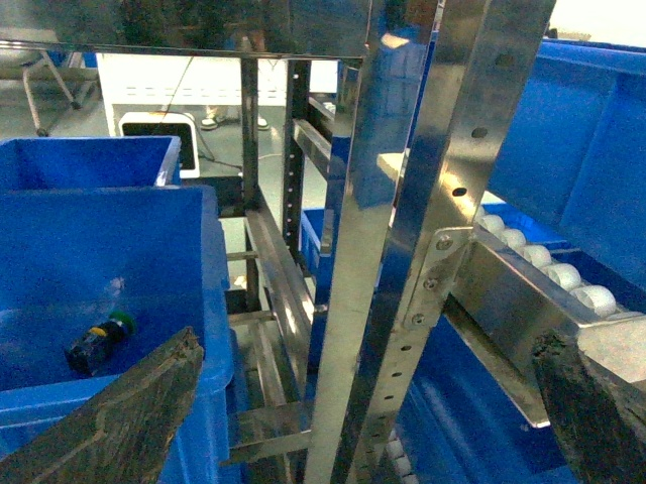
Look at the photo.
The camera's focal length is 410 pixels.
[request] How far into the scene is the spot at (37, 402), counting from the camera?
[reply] ~234 mm
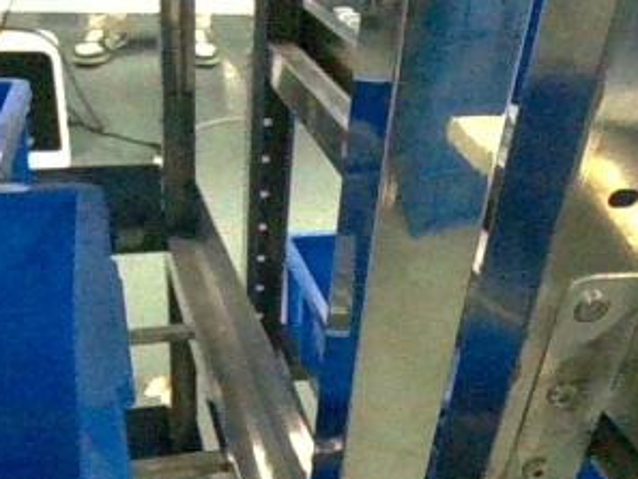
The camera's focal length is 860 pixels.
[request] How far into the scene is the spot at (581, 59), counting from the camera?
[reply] ~302 mm
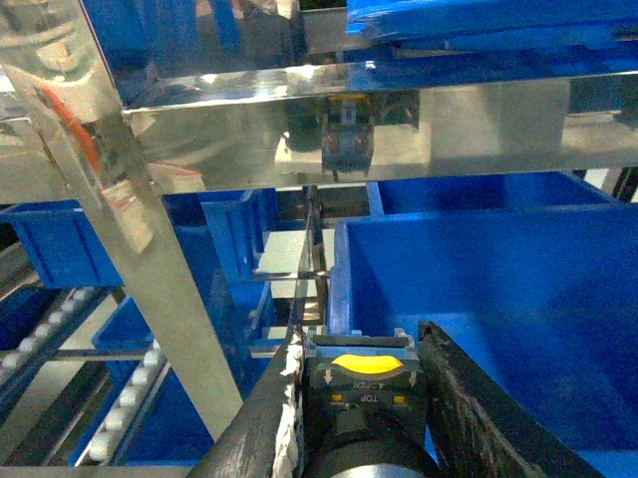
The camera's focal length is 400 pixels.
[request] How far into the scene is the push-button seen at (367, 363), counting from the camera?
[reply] ~89 mm
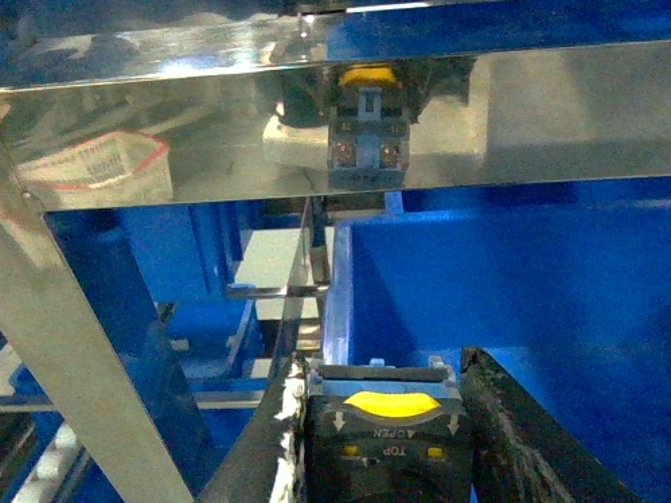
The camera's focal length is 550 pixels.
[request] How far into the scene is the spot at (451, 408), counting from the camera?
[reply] ~89 mm
